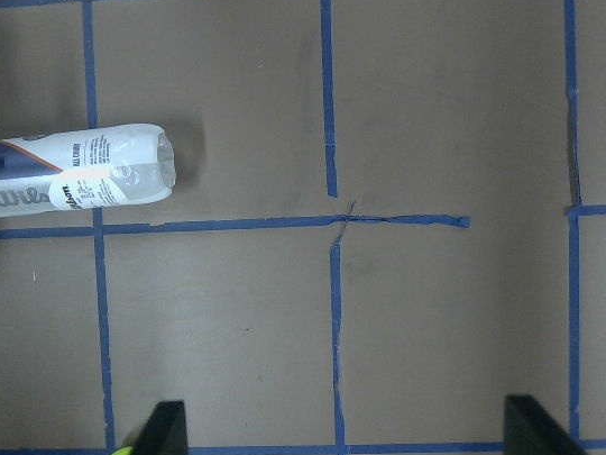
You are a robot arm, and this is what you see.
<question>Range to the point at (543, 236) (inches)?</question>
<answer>Approx. 20.6 inches</answer>
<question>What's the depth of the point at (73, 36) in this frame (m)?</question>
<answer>Approx. 0.532 metres</answer>
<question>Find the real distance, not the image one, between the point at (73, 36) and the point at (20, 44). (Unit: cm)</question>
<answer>Approx. 5.7 centimetres</answer>
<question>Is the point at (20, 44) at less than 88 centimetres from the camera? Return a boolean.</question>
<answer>True</answer>
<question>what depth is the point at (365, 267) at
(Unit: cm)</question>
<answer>Approx. 53.4 centimetres</answer>
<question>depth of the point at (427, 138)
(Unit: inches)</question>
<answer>Approx. 20.6 inches</answer>
